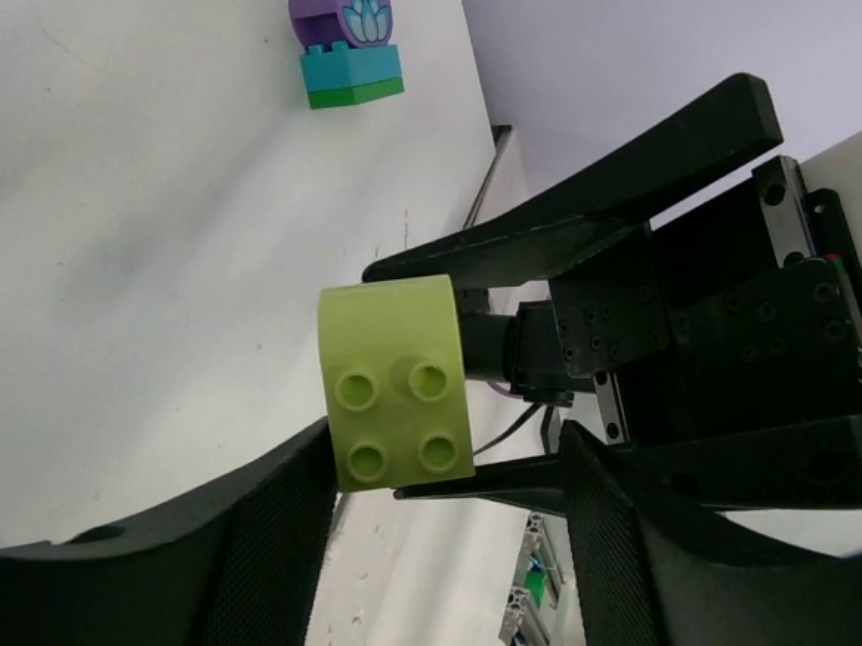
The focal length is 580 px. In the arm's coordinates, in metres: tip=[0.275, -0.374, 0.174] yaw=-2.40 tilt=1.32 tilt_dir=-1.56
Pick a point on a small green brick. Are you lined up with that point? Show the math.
Small green brick: at (370, 92)
Where the gripper would land if lowered vertically: (36, 390)
Offset right in the image ≈ 0.173 m
Offset up in the image ≈ 0.162 m
Image right, in the arm's axes = (cos(yaw), sin(yaw)) = (cos(-2.40), sin(-2.40)) = (-0.737, -0.675)
Image up, in the arm's axes = (-sin(yaw), cos(yaw)) = (0.675, -0.737)
Move = offset right × image right + offset up × image up = 0.173 × (-0.737, -0.675) + 0.162 × (0.675, -0.737) = (-0.018, -0.236) m
New position = tip + move = (0.275, -0.374) + (-0.018, -0.236) = (0.257, -0.610) m
Distance to move = √((-0.018)² + (-0.236)²) = 0.237 m
Lined up (within 0.02 m)? 0.237 ≥ 0.02, so no
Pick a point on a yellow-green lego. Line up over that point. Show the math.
Yellow-green lego: at (389, 336)
Where the gripper would land if lowered vertically: (36, 390)
Offset right in the image ≈ -0.024 m, after correcting for the viewing angle (in raw pixels, the point is right of the landing spot)
Offset up in the image ≈ 0.024 m
Image right, in the arm's axes = (cos(yaw), sin(yaw)) = (cos(-2.40), sin(-2.40)) = (-0.737, -0.675)
Image up, in the arm's axes = (-sin(yaw), cos(yaw)) = (0.675, -0.737)
Move = offset right × image right + offset up × image up = -0.024 × (-0.737, -0.675) + 0.024 × (0.675, -0.737) = (0.034, -0.001) m
New position = tip + move = (0.275, -0.374) + (0.034, -0.001) = (0.309, -0.375) m
Distance to move = √(0.034² + (-0.001)²) = 0.034 m
Already lined up (within 0.02 m)? 0.034 ≥ 0.02, so no
